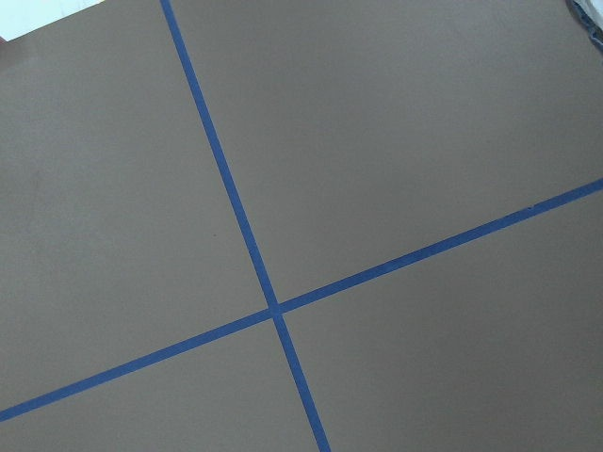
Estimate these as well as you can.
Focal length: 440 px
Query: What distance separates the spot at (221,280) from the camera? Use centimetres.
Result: 44.2
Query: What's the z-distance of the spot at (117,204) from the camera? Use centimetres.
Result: 46.3
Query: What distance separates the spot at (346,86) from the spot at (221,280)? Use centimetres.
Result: 24.0
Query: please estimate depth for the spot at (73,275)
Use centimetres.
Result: 45.6
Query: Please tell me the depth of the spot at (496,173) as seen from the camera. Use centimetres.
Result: 43.4
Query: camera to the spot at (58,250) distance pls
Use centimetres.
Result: 46.1
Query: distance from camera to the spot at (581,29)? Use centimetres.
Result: 44.9
